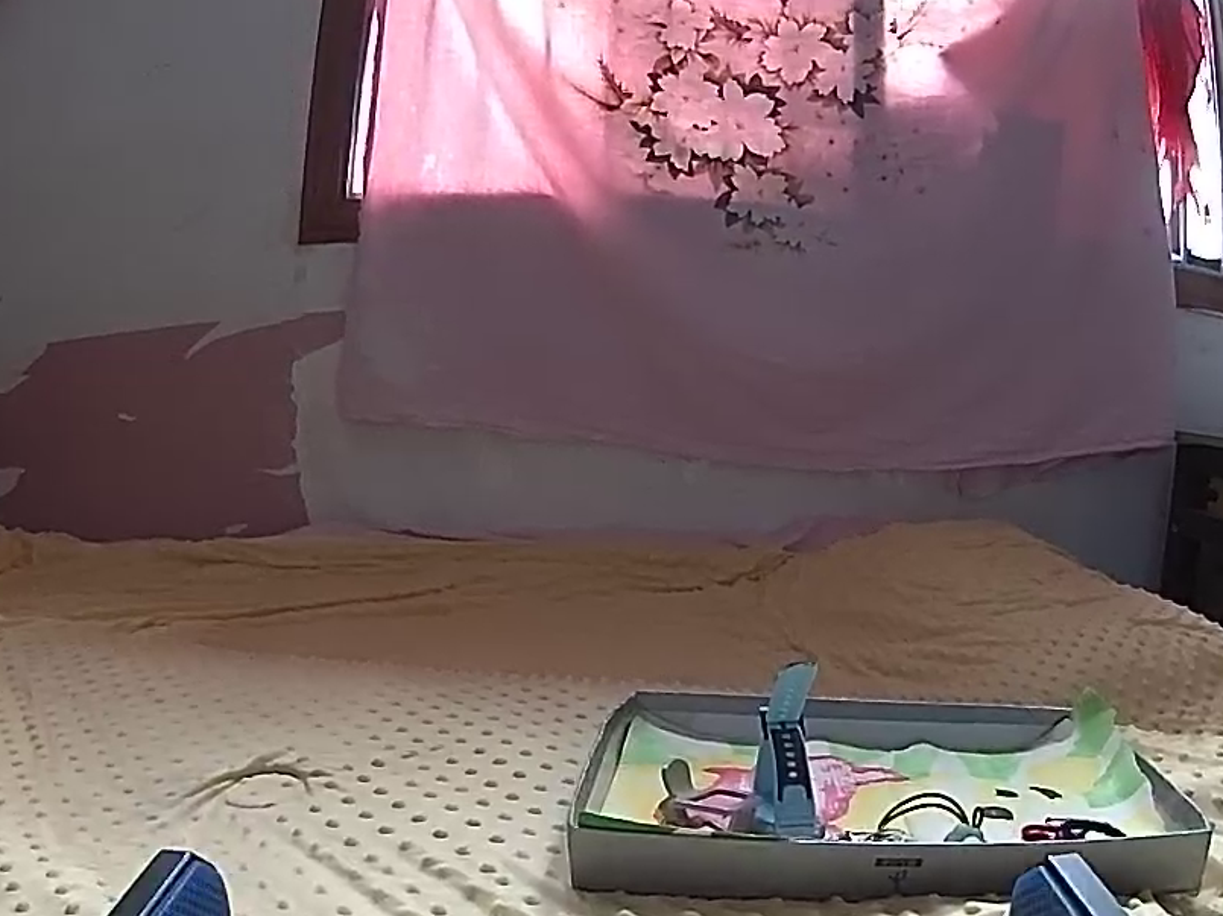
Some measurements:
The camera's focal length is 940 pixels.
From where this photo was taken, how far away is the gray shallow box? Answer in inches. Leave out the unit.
17.8
